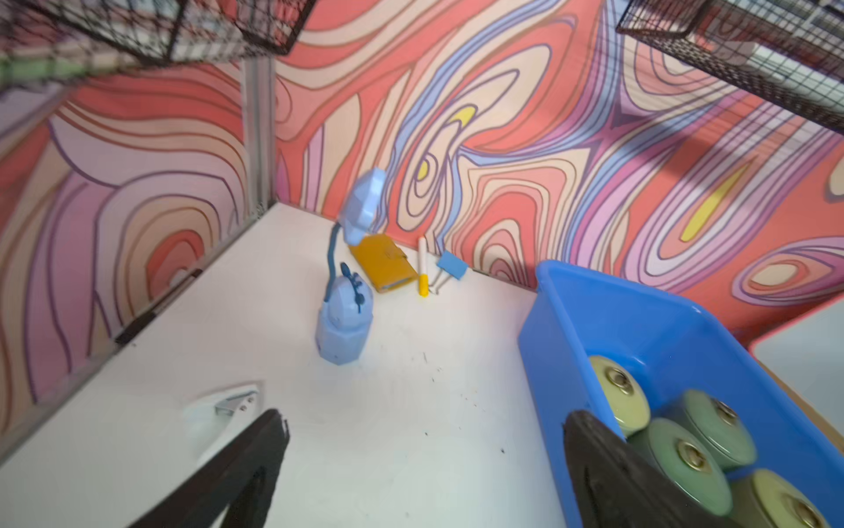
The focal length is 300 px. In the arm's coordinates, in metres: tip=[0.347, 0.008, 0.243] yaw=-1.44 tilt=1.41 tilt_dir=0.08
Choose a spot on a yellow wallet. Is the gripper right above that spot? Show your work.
Yellow wallet: at (382, 259)
Going straight down, the gripper lands: below the picture
Error right in the picture ≈ -0.005 m
Error up in the picture ≈ 0.340 m
Picture right, in the arm's axes = (cos(yaw), sin(yaw)) = (cos(-1.44), sin(-1.44)) = (0.130, -0.991)
Picture up, in the arm's axes = (-sin(yaw), cos(yaw)) = (0.991, 0.130)
Move = error right · picture right + error up · picture up = -0.005 · (0.130, -0.991) + 0.340 · (0.991, 0.130) = (0.336, 0.049) m
Target = tip + move = (0.347, 0.008) + (0.336, 0.049) = (0.683, 0.057) m
Distance to move = √(0.336² + 0.049²) = 0.340 m
Lined up (within 0.02 m)? 0.340 ≥ 0.02, so no
